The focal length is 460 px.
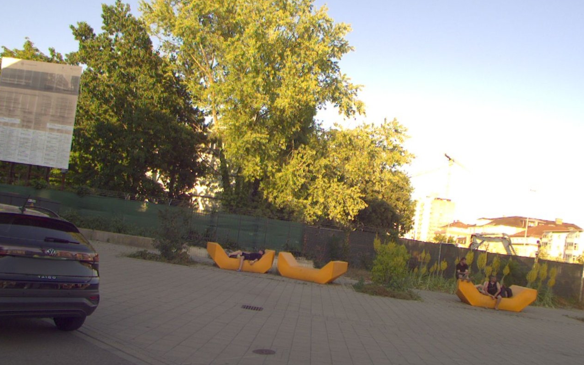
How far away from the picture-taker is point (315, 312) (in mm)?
10632

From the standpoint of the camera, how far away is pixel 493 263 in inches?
915

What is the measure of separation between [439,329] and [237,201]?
26.7 metres

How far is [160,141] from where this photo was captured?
3839 centimetres

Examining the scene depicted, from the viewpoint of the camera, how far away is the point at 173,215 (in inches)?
738

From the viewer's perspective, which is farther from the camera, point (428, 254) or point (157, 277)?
point (428, 254)

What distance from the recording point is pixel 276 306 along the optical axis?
10747mm

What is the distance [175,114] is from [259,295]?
31.3m

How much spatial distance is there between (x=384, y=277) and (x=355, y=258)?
22.5ft

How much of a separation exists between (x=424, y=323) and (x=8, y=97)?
27370mm

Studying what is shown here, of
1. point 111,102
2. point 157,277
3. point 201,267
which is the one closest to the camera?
point 157,277

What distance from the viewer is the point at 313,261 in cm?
2177

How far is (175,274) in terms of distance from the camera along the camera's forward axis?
13765 mm

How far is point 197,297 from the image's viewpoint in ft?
33.7

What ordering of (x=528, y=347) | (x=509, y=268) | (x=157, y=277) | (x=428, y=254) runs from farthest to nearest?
(x=428, y=254), (x=509, y=268), (x=157, y=277), (x=528, y=347)

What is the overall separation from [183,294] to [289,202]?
2641 cm

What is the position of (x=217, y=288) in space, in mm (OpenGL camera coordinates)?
(-2064, -2806, -12269)

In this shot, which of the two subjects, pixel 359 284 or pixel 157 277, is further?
pixel 359 284

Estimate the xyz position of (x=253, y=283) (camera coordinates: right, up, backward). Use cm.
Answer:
(-127, -316, -1461)

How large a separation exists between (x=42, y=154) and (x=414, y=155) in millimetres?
25562

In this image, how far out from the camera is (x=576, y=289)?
23847 mm

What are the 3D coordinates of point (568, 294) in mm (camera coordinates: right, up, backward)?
(14503, -5667, -23910)

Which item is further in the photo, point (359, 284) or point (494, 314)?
point (359, 284)
